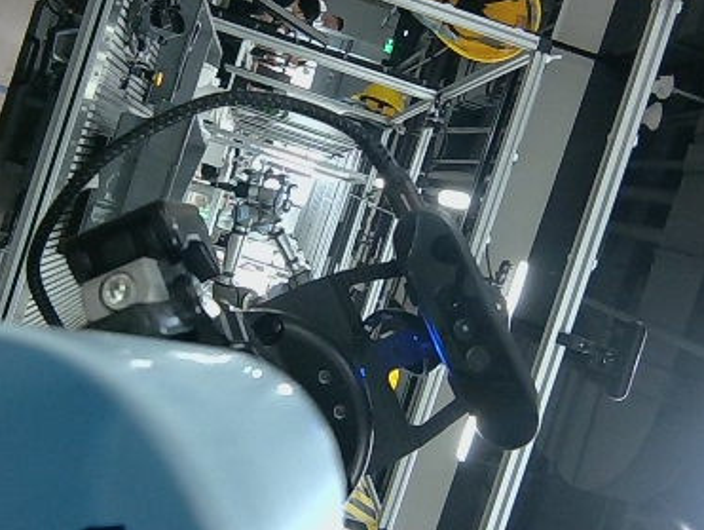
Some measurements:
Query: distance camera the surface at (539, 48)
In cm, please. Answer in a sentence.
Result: The surface at (539, 48) appears at a camera distance of 196.3 centimetres.
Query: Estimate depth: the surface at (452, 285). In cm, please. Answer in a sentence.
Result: The distance from the camera to the surface at (452, 285) is 31.5 centimetres.
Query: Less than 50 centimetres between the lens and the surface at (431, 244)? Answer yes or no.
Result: yes
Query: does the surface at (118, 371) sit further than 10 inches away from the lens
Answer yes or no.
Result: no
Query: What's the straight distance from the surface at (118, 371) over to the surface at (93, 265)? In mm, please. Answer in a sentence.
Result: In the real scene, the surface at (118, 371) and the surface at (93, 265) are separated by 72 millimetres, point to point.
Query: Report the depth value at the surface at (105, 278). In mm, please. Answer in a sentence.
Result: Relative to the camera, the surface at (105, 278) sits at a depth of 216 millimetres.
